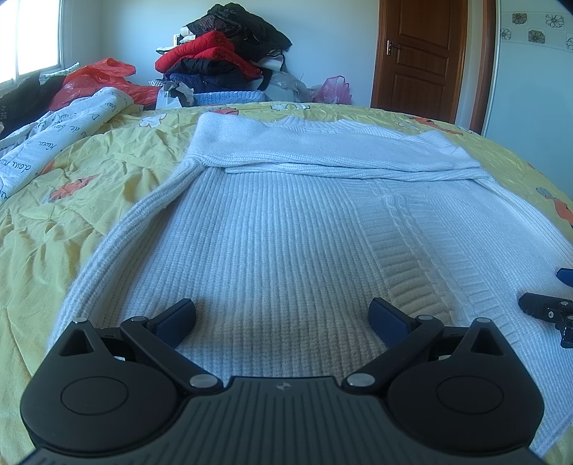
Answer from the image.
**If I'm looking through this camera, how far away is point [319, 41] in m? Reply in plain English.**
I'd say 1.803 m.

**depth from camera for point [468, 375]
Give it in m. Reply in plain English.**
Depth: 0.052 m.

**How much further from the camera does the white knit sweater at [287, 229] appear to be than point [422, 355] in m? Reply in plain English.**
Depth difference is 0.131 m.

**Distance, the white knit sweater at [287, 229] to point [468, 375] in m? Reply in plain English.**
They're about 0.164 m apart.

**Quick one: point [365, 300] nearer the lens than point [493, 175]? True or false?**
True.

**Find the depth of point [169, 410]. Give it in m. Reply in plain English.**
I'd estimate 0.046 m.

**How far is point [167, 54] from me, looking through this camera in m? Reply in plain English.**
The camera is 1.393 m from point [167, 54].

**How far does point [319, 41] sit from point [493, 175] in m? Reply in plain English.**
That's roughly 2.114 m.

